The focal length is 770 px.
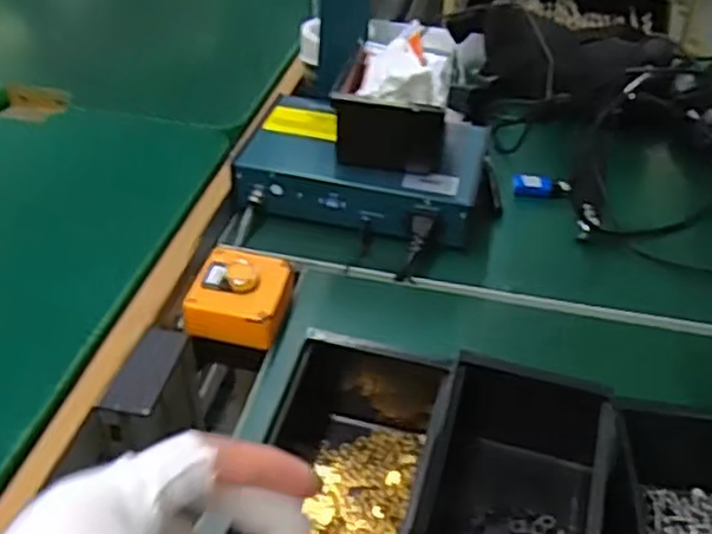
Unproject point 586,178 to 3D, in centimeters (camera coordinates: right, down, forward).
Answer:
(24.1, -9.2, 80.9)

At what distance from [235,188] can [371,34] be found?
0.26 meters

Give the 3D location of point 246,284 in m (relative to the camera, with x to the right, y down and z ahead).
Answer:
(-0.090, 0.014, 0.637)

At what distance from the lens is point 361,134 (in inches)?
28.32

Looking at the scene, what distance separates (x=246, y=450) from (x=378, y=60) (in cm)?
57.4

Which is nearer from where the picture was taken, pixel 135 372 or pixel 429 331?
pixel 135 372

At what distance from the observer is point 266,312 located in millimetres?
618

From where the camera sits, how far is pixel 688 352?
63.8cm

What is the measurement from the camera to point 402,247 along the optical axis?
0.72 metres

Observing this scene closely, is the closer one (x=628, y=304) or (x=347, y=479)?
(x=347, y=479)

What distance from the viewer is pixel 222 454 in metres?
0.26

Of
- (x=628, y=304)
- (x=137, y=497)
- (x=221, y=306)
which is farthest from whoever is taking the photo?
(x=628, y=304)

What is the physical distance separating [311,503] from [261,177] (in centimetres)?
33.7

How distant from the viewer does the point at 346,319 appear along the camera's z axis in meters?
0.67

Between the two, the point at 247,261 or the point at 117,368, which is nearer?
the point at 117,368

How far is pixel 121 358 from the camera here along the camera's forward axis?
579 millimetres

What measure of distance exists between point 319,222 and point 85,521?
525mm

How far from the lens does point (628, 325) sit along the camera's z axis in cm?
64.8

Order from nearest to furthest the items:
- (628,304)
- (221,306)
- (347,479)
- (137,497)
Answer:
(137,497)
(347,479)
(221,306)
(628,304)

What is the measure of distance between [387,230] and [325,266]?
6.9 cm

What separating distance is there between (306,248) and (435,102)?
181mm

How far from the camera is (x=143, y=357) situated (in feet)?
1.92

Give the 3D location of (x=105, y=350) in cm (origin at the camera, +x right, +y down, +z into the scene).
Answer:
(-18.6, 6.2, 57.8)
